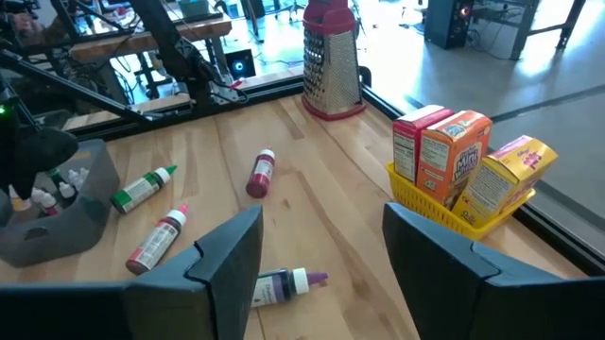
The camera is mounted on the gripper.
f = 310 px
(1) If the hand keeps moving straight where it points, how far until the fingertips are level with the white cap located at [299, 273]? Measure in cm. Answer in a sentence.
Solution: The forward distance from the fingertips along the gripper's axis to the white cap located at [299, 273] is 18.8 cm.
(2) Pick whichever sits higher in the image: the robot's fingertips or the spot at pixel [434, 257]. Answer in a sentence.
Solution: In the image, the robot's fingertips appear higher than the spot at pixel [434, 257].
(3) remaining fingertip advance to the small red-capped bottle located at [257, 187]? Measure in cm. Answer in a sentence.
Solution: Looking down the gripper's axis, the fingertips are behind the small red-capped bottle located at [257, 187] by 34.4 cm.
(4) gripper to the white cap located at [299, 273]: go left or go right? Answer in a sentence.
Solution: Compared with the jaws, the white cap located at [299, 273] is off to the left.
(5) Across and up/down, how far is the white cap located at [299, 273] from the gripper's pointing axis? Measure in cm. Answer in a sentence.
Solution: In the end effector's frame, pointing the fingers straight at the white cap located at [299, 273] calls for a shift of 1.3 cm to the left and 17.9 cm down.
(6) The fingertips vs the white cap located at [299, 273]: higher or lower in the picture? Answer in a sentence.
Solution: In the picture, the fingertips appear higher than the white cap located at [299, 273].
